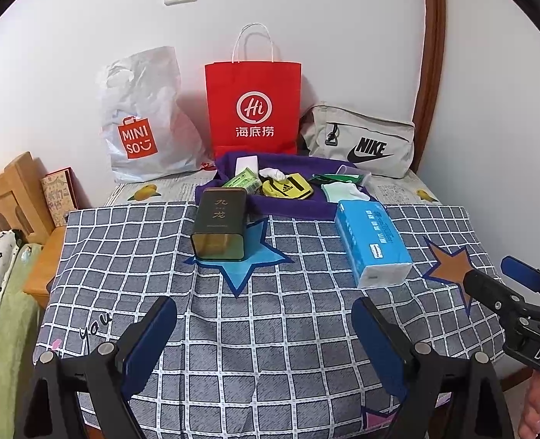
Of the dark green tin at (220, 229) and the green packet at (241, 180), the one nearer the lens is the dark green tin.
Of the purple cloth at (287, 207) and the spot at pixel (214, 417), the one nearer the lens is the spot at pixel (214, 417).
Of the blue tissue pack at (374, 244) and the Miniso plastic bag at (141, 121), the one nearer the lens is the blue tissue pack.
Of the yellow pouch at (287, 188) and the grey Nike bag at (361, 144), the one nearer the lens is the yellow pouch.
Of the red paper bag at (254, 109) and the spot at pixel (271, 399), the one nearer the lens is the spot at pixel (271, 399).
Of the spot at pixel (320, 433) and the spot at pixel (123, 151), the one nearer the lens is the spot at pixel (320, 433).
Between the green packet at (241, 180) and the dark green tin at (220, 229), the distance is 6.2 in.
